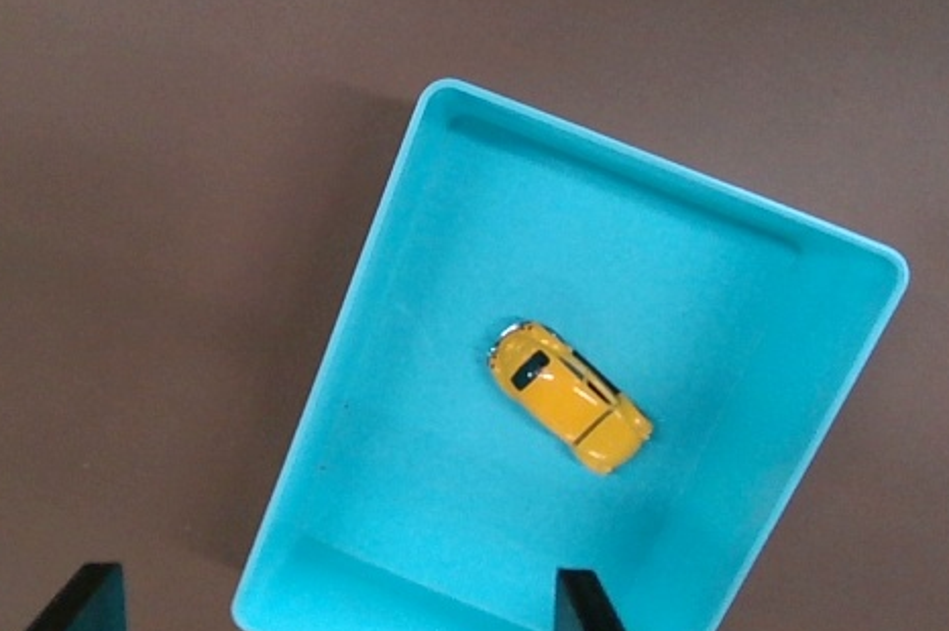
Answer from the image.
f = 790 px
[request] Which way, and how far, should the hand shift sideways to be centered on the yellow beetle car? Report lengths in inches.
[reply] The left/right displacement of the yellow beetle car relative to the tool tip is 3.7 inches to the right.
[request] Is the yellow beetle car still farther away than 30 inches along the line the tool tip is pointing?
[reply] no
